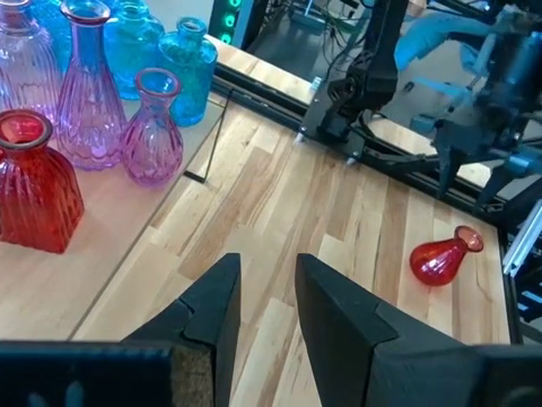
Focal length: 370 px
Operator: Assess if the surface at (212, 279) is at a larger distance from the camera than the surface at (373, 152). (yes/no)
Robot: No.
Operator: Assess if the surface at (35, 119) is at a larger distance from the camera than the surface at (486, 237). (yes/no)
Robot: No.
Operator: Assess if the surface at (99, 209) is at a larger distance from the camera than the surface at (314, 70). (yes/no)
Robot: No.
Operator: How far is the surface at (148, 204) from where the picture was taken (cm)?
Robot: 34.3 cm.
